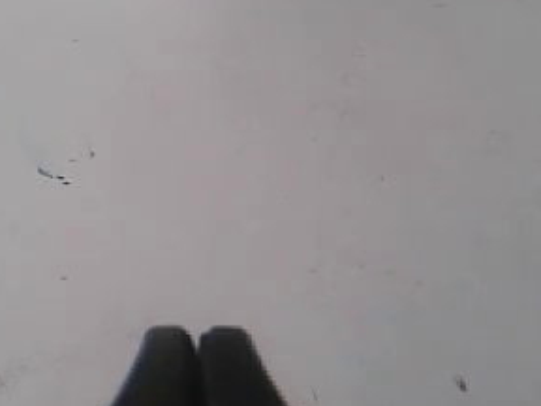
- Does pixel x=510, y=390 appear deeper in the image than pixel x=293, y=153?
a) Yes
b) No
- b
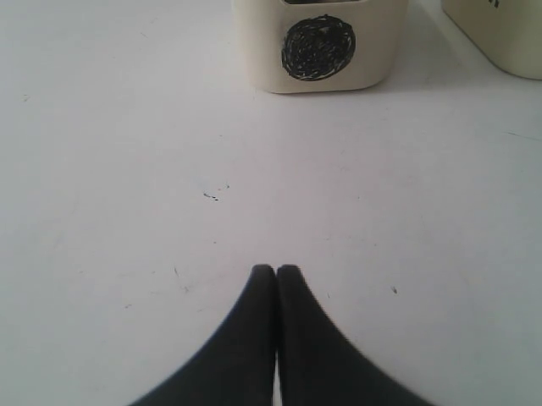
- Does pixel x=75, y=52 appear deeper in the image than pixel x=80, y=165?
a) Yes
b) No
- a
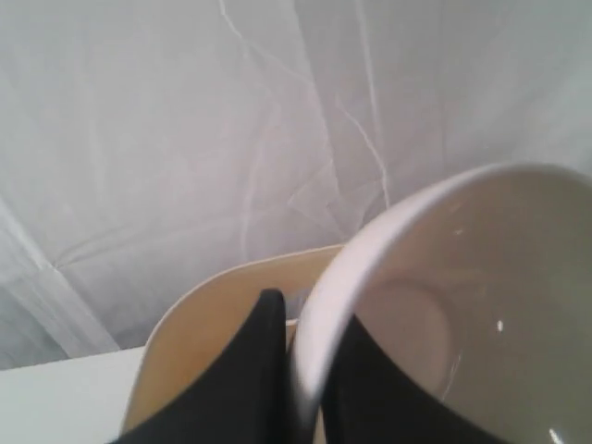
- Does pixel x=60, y=398 appear deeper in the image than pixel x=134, y=53?
a) Yes
b) No
- a
